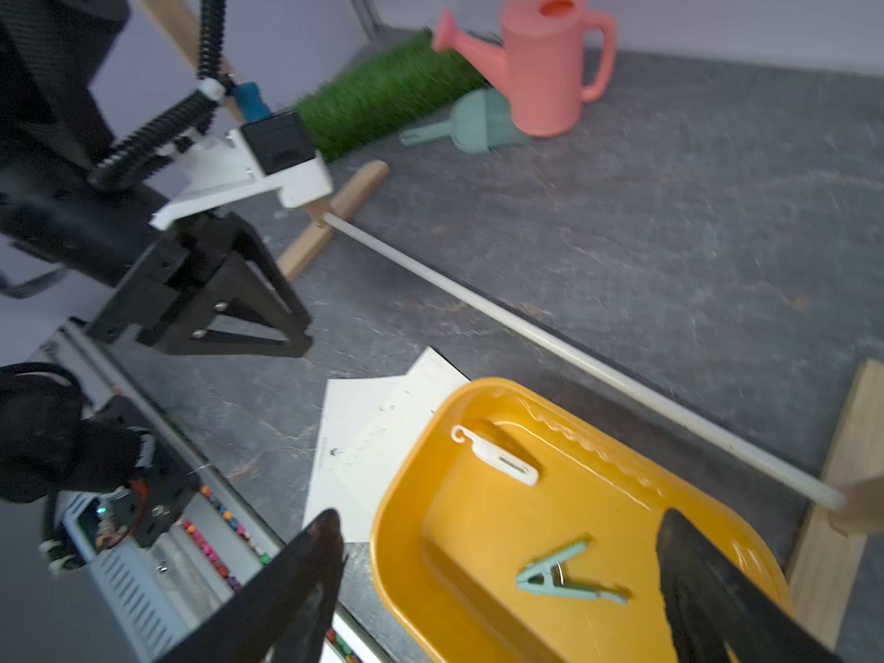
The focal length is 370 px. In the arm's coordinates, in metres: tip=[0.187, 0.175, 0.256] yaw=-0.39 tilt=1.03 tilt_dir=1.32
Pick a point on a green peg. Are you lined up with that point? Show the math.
Green peg: pixel (546, 586)
Where the gripper would land, going straight down: (564, 557)
Error right in the picture ≈ -0.014 m
Error up in the picture ≈ -0.018 m
Picture right, in the arm's axes = (cos(yaw), sin(yaw)) = (cos(-0.39), sin(-0.39)) = (0.925, -0.380)
Picture up, in the arm's axes = (-sin(yaw), cos(yaw)) = (0.380, 0.925)
Move = error right × picture right + error up × picture up = -0.014 × (0.925, -0.380) + (-0.018) × (0.380, 0.925) = (-0.020, -0.011) m
New position = tip + move = (0.187, 0.175) + (-0.020, -0.011) = (0.167, 0.164) m
Distance to move = √((-0.020)² + (-0.011)²) = 0.023 m
Lined up (within 0.02 m)? 0.023 ≥ 0.02, so no
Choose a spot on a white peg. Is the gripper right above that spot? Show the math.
White peg: pixel (496, 457)
Where the gripper would land, going straight down: (564, 557)
Error right in the picture ≈ -0.048 m
Error up in the picture ≈ 0.066 m
Picture right, in the arm's axes = (cos(yaw), sin(yaw)) = (cos(-0.39), sin(-0.39)) = (0.925, -0.380)
Picture up, in the arm's axes = (-sin(yaw), cos(yaw)) = (0.380, 0.925)
Move = error right × picture right + error up × picture up = -0.048 × (0.925, -0.380) + 0.066 × (0.380, 0.925) = (-0.019, 0.079) m
New position = tip + move = (0.187, 0.175) + (-0.019, 0.079) = (0.168, 0.254) m
Distance to move = √((-0.019)² + 0.079²) = 0.081 m
Lined up (within 0.02 m)? 0.081 ≥ 0.02, so no
